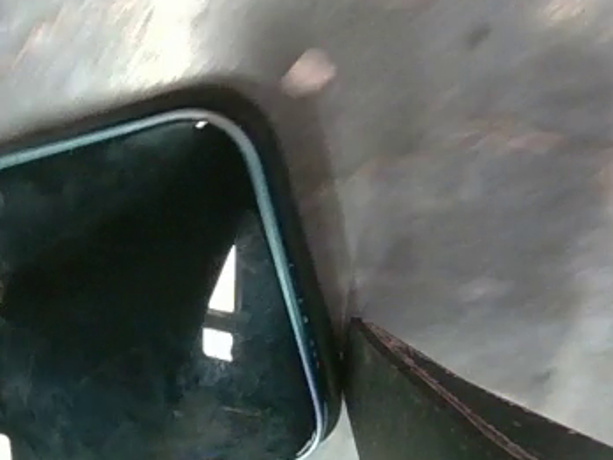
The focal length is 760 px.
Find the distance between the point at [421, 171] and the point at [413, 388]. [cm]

roughly 4.6 cm

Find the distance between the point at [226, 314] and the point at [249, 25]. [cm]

roughly 5.5 cm

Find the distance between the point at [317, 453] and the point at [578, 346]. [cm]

roughly 5.7 cm

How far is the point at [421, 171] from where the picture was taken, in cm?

Depth: 14.3 cm.

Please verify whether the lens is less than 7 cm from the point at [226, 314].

no

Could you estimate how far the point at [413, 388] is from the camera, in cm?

Estimated at 11.2 cm.

